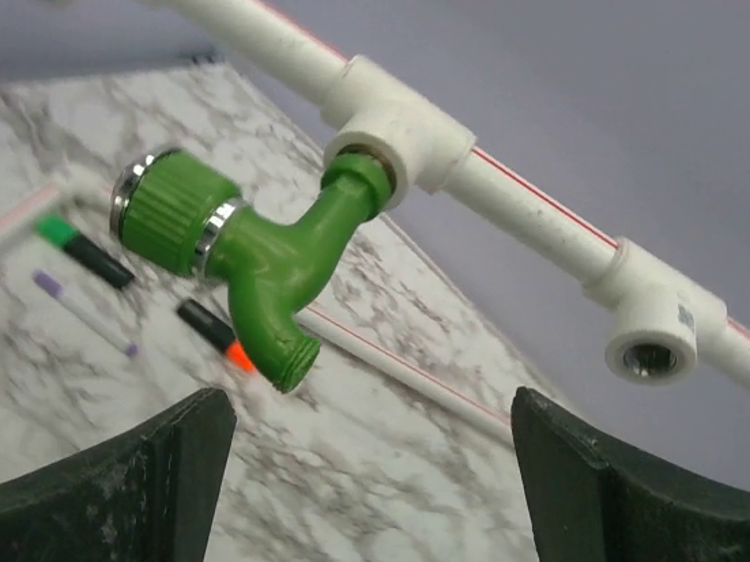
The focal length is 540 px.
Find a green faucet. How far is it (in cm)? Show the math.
Position in the image: (257, 253)
Edges: (117, 182), (331, 276)
Apparent size = √((331 − 117)² + (276 − 182)²) = 234 px
Actual size ≈ 7.1 cm
Distance from the camera = focal length × actual size / apparent size = 540 × 7.1 / 234 = 16.4 cm
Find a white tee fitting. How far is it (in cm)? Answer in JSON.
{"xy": [399, 136], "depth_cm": 21.1}
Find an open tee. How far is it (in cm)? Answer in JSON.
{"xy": [651, 347], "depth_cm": 24.5}
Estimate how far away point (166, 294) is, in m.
0.58
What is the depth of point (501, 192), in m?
0.24
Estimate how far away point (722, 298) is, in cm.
61.5
